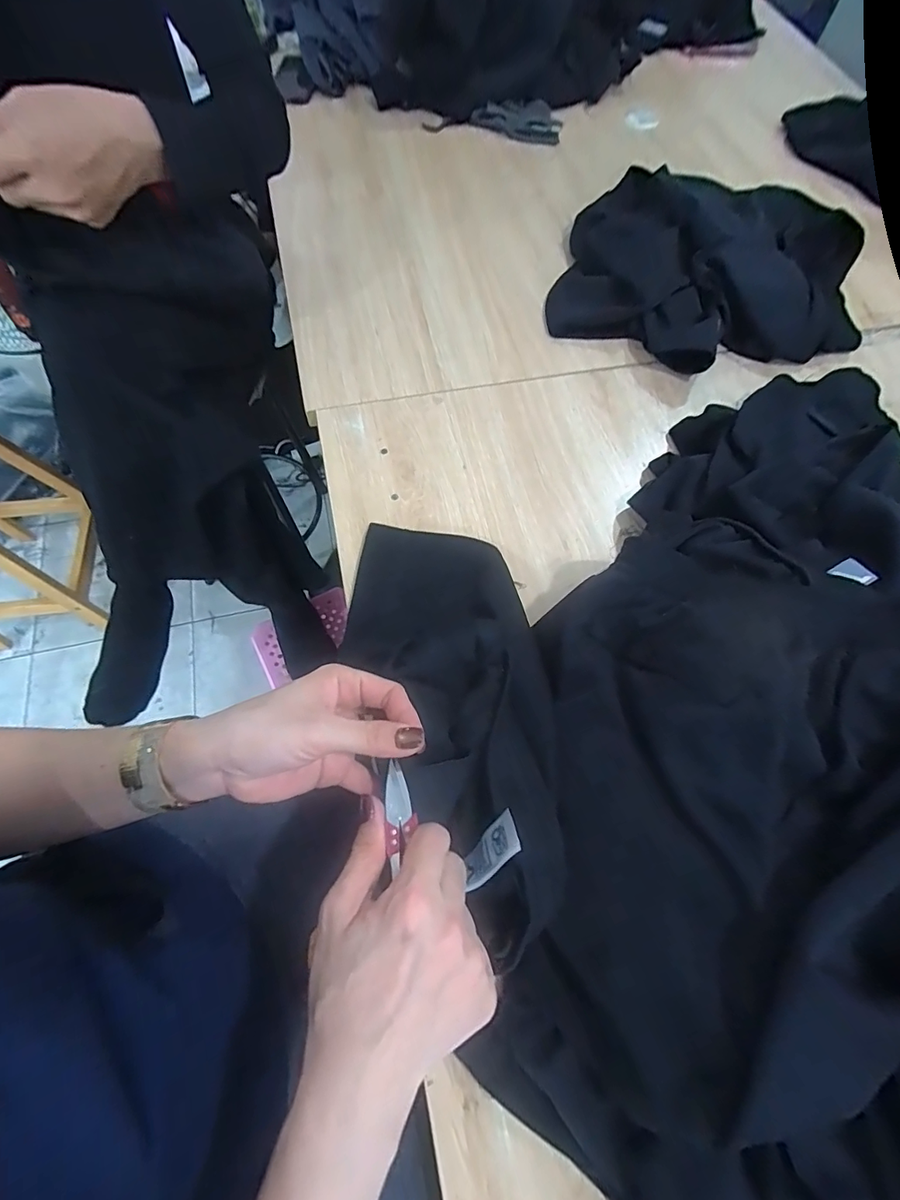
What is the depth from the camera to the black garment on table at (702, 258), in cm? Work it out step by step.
Edge pixels: (549, 289), (861, 342)
True span across the view ≈ 44.4 cm
Apparent span = √((861 − 549)² + (342 − 289)²) = 316 px
Focal length ≈ 480 px
Depth = focal length × true span / apparent span = 480 × 44.4 / 316 = 67.4 cm
